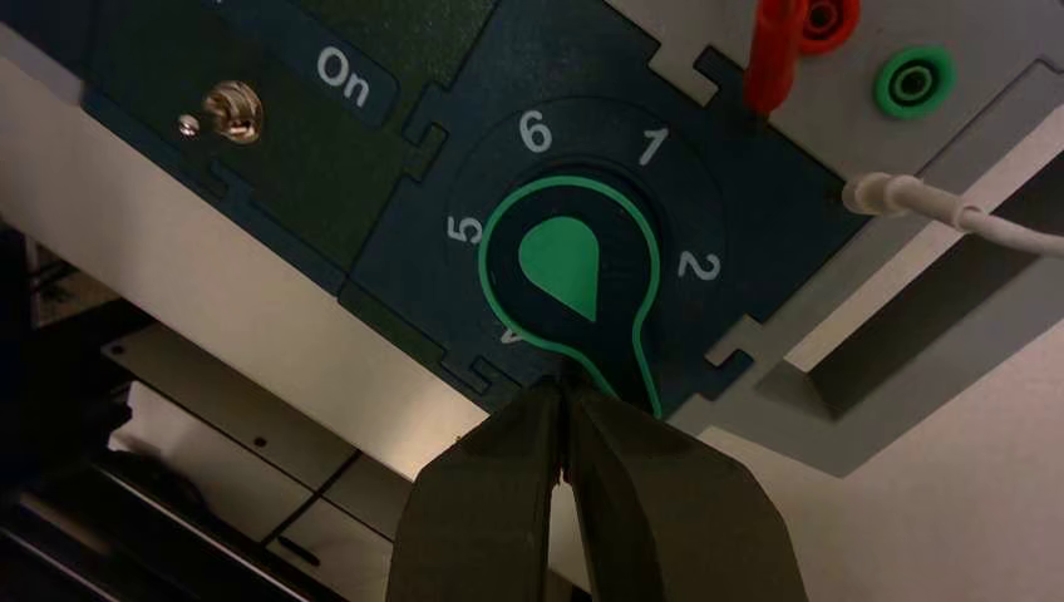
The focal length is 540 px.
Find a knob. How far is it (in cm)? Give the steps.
Pixel: (567, 265)
Edges: (484, 292), (656, 292)
Span in the image = 656 − 484 = 172 px
Actual span ≈ 4.0 cm
Depth = focal length × actual span / span in the image = 540 × 4.0 / 172 = 12.6 cm
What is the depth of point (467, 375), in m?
0.16
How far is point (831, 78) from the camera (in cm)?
11.3
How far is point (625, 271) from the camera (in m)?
0.12
